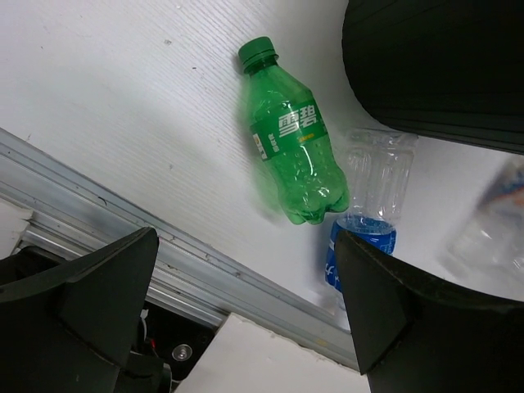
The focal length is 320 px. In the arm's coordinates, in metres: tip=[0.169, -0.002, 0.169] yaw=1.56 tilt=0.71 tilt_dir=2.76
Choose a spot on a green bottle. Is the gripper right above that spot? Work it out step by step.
Green bottle: pixel (295, 155)
Where the gripper would land: (199, 179)
Gap right in the image ~ 0.070 m
Gap up in the image ~ 0.026 m
Image right, in the arm's axes = (cos(yaw), sin(yaw)) = (cos(1.56), sin(1.56)) = (0.011, 1.000)
Image up, in the arm's axes = (-sin(yaw), cos(yaw)) = (-1.000, 0.011)
Move = gap right * image right + gap up * image up = 0.070 * (0.011, 1.000) + 0.026 * (-1.000, 0.011) = (-0.025, 0.070) m
New position = tip + move = (0.169, -0.002) + (-0.025, 0.070) = (0.144, 0.068) m
Length of the move = sqrt((-0.025)**2 + 0.070**2) = 0.074 m
Lined up (within 0.02 m)? 0.074 >= 0.02, so no
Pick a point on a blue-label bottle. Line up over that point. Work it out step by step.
Blue-label bottle: pixel (378, 235)
Where the gripper would land: (199, 179)
Gap right in the image ~ 0.157 m
Gap up in the image ~ -0.050 m
Image right, in the arm's axes = (cos(yaw), sin(yaw)) = (cos(1.56), sin(1.56)) = (0.011, 1.000)
Image up, in the arm's axes = (-sin(yaw), cos(yaw)) = (-1.000, 0.011)
Move = gap right * image right + gap up * image up = 0.157 * (0.011, 1.000) + (-0.050) * (-1.000, 0.011) = (0.052, 0.156) m
New position = tip + move = (0.169, -0.002) + (0.052, 0.156) = (0.221, 0.154) m
Length of the move = sqrt(0.052**2 + 0.156**2) = 0.164 m
Lined up already (within 0.02 m)? 0.164 >= 0.02, so no
